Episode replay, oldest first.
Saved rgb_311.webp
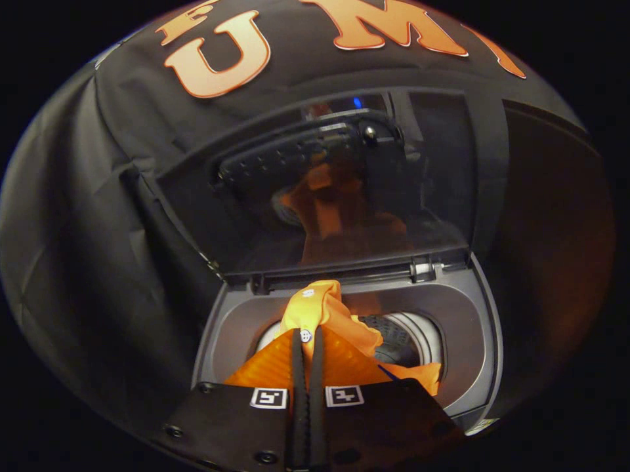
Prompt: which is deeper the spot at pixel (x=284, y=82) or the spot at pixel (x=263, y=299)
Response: The spot at pixel (x=284, y=82)

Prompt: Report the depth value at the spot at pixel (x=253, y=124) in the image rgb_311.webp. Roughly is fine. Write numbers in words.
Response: Fifteen centimetres

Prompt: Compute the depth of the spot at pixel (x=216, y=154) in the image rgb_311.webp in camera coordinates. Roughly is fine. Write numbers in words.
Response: Seventeen centimetres

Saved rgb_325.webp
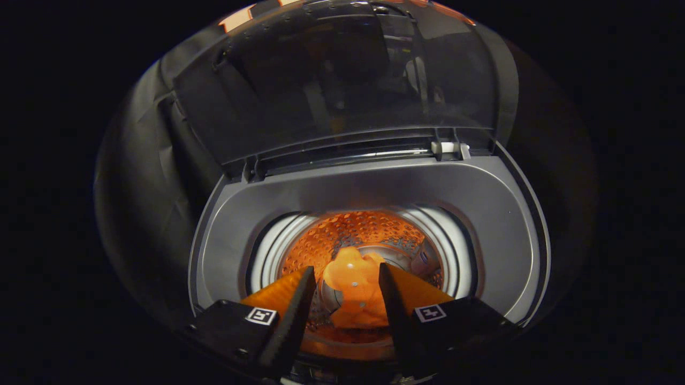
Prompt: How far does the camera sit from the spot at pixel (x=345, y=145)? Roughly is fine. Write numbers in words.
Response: Nineteen centimetres

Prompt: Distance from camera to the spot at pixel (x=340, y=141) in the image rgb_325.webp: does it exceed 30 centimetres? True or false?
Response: False

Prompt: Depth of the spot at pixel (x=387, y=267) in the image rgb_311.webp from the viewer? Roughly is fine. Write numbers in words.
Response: Twenty-six centimetres

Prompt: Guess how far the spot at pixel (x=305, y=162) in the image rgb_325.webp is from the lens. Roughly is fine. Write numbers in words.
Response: Twenty-one centimetres

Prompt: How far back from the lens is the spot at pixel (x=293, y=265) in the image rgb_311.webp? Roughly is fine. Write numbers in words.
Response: Twenty-seven centimetres

